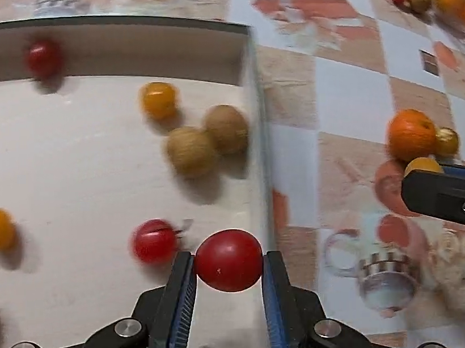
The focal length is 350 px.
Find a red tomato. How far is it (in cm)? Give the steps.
Pixel: (227, 259)
Endpoints: (194, 260), (262, 260)
Apparent span = 262 - 194 = 68 px
True span: about 2.3 cm
Distance = focal length * true span / apparent span = 350 * 2.3 / 68 = 11.8 cm
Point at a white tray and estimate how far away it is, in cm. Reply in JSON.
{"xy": [72, 159], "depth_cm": 18.4}
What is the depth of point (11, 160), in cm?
17.7
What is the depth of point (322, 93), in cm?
23.3
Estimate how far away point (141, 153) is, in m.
0.193
